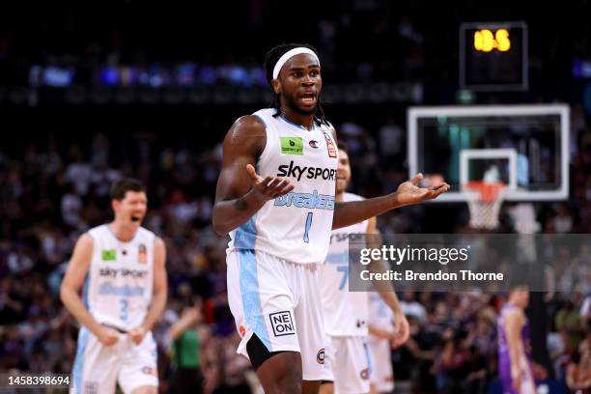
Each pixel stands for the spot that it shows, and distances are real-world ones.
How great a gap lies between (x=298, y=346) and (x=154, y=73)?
30.7 meters

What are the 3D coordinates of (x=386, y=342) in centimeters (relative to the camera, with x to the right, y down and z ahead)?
(111, 176, 2232)

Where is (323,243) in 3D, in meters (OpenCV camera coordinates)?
(0.17, 0.28, 10.97)

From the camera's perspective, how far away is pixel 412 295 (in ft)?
90.7

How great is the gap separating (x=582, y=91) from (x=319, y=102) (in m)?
24.2

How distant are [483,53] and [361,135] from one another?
1787 cm

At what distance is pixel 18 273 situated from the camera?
33.6 metres

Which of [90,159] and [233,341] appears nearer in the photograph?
[233,341]

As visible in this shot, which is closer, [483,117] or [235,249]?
[235,249]

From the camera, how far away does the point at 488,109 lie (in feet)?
80.6

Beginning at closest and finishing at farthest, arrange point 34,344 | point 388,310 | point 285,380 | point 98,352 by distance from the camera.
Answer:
point 285,380 < point 98,352 < point 388,310 < point 34,344

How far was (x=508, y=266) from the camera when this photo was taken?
13.7 metres

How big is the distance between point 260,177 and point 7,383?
5002 millimetres

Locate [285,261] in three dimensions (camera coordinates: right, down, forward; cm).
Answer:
(-6, 37, 1060)

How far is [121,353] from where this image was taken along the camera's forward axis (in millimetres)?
15751

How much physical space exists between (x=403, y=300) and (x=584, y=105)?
32.1 feet

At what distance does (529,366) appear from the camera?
20660 millimetres

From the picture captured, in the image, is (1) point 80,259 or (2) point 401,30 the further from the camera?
(2) point 401,30

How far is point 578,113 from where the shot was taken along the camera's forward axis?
118 ft

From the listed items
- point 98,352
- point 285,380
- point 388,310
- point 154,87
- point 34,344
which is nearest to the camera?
point 285,380

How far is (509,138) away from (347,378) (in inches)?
376

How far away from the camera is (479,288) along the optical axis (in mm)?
13317

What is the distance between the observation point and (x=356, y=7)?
4292cm
